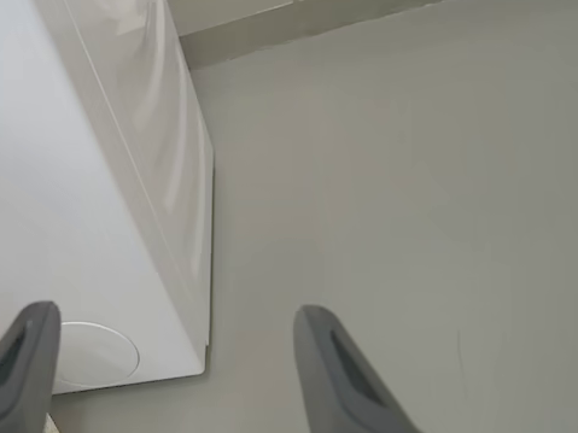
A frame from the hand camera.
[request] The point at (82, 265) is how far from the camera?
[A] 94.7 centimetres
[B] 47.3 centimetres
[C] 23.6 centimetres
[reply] [B]
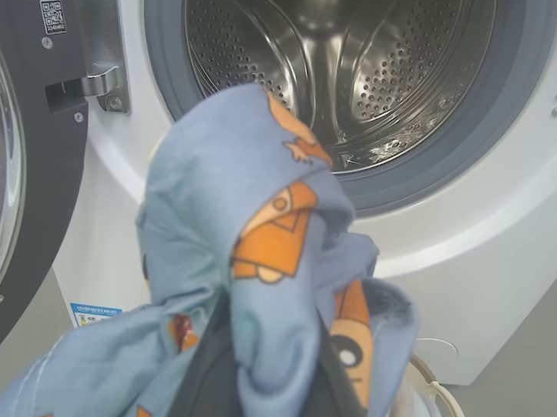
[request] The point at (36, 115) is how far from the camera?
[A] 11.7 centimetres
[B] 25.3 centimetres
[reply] [B]
